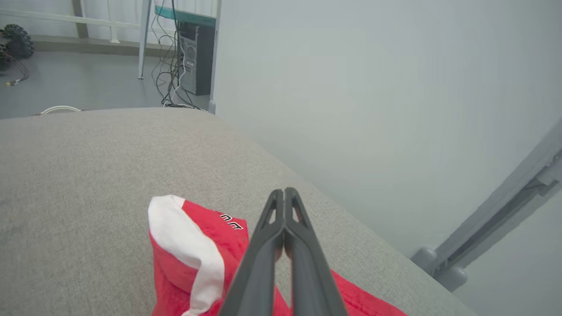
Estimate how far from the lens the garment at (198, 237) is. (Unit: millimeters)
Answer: The z-distance from the camera to the garment at (198, 237) is 148mm.
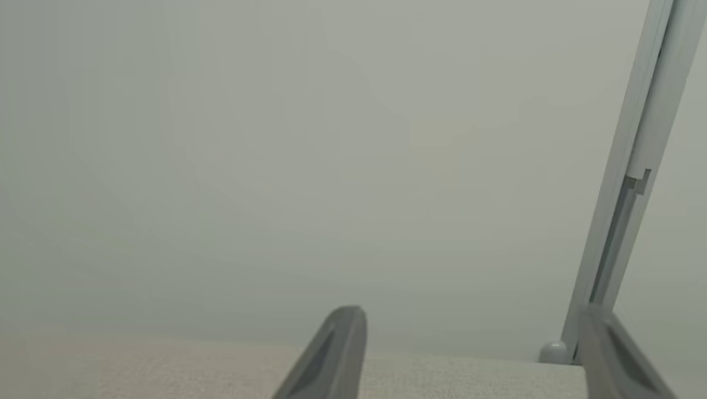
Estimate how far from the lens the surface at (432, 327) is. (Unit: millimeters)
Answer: The z-distance from the camera to the surface at (432, 327) is 708mm.
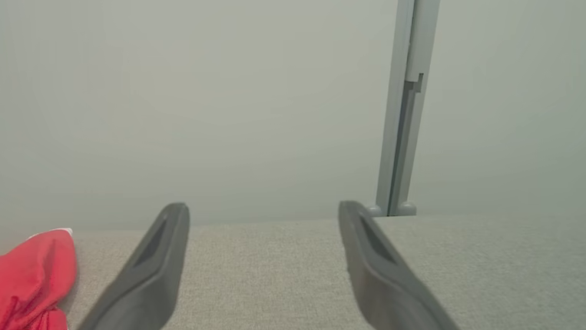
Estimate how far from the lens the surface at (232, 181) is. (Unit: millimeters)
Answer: The z-distance from the camera to the surface at (232, 181) is 717mm.
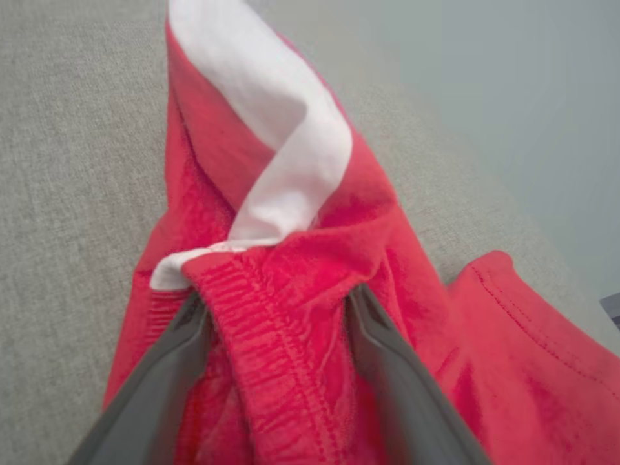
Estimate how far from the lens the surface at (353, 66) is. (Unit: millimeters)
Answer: The z-distance from the camera to the surface at (353, 66) is 256mm.
